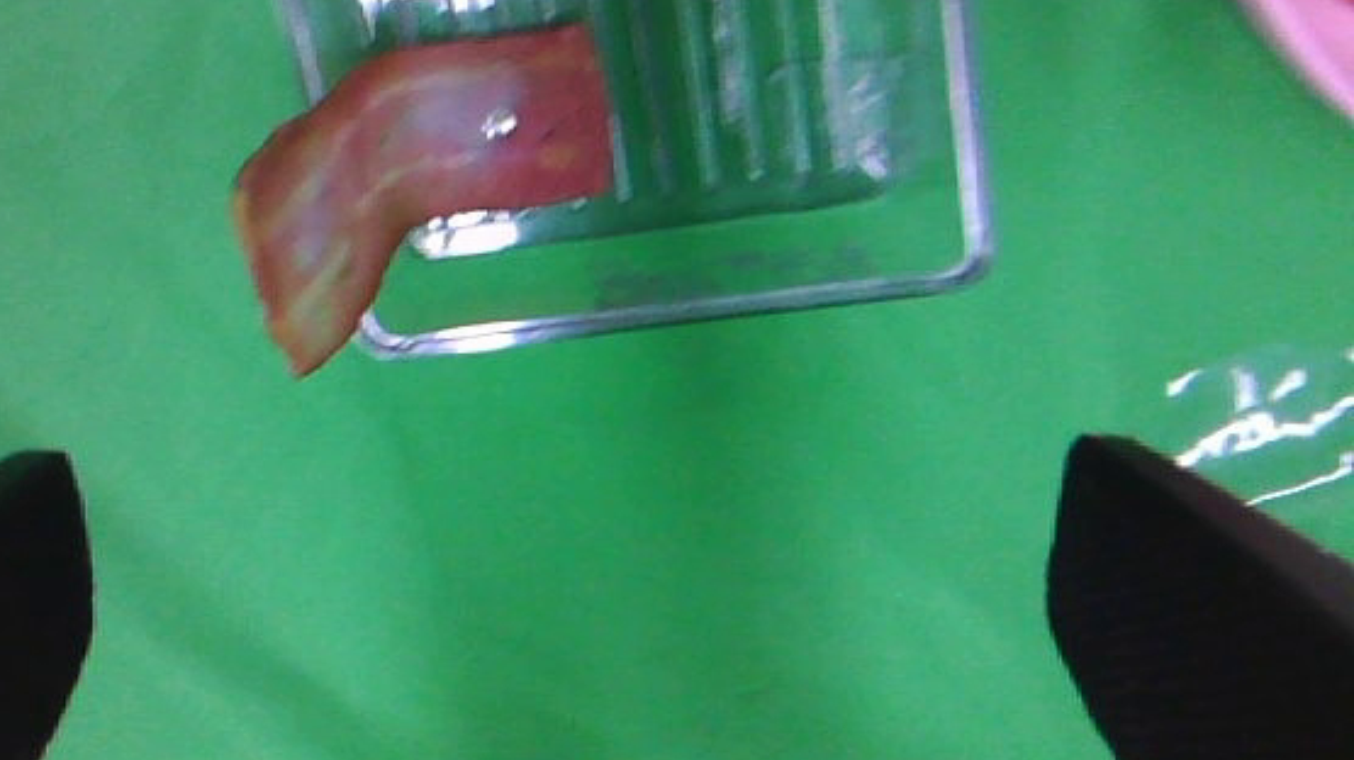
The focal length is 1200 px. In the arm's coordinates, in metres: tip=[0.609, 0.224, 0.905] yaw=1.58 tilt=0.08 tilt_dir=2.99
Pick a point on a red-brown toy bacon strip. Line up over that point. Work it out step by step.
Red-brown toy bacon strip: pixel (441, 130)
Where the gripper would land: (548, 151)
Offset right in the picture ≈ -0.025 m
Offset up in the picture ≈ 0.004 m
Picture right, in the arm's axes = (cos(yaw), sin(yaw)) = (cos(1.58), sin(1.58)) = (-0.009, 1.000)
Picture up, in the arm's axes = (-sin(yaw), cos(yaw)) = (-1.000, -0.009)
Move = offset right × picture right + offset up × picture up = -0.025 × (-0.009, 1.000) + 0.004 × (-1.000, -0.009) = (-0.004, -0.025) m
Target = tip + move = (0.609, 0.224) + (-0.004, -0.025) = (0.605, 0.199) m
Distance to move = √((-0.004)² + (-0.025)²) = 0.025 m
Lined up already (within 0.02 m)? 0.025 ≥ 0.02, so no
